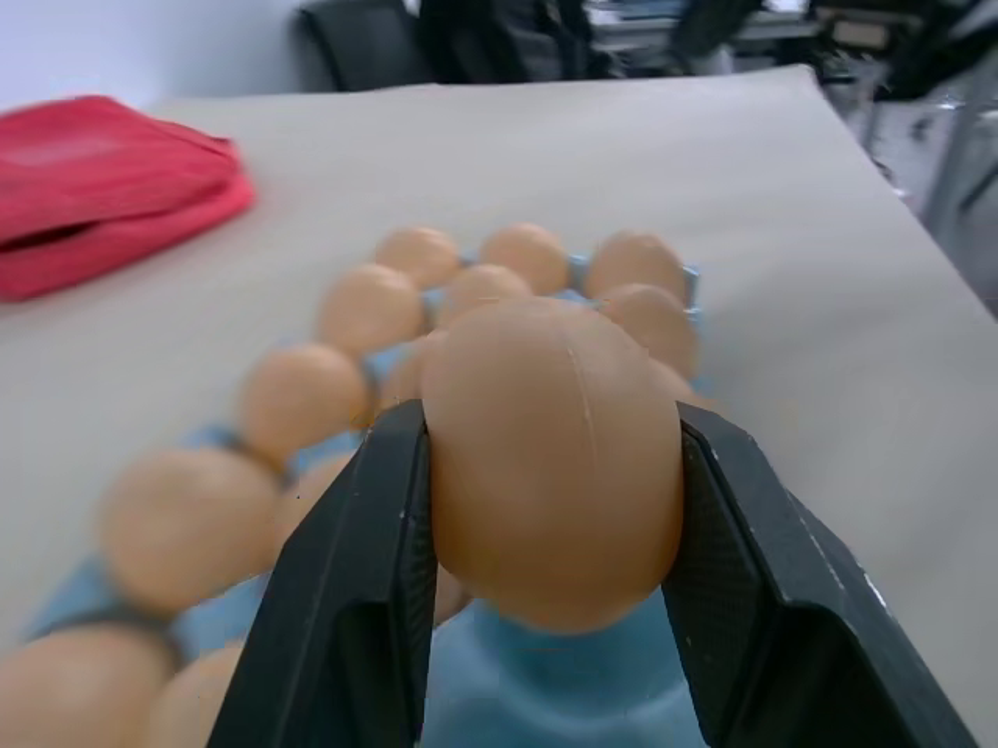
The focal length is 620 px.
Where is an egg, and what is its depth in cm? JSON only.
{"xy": [555, 471], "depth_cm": 7.5}
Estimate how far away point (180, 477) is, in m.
0.146
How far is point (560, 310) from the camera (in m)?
0.090
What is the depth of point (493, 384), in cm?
8.1
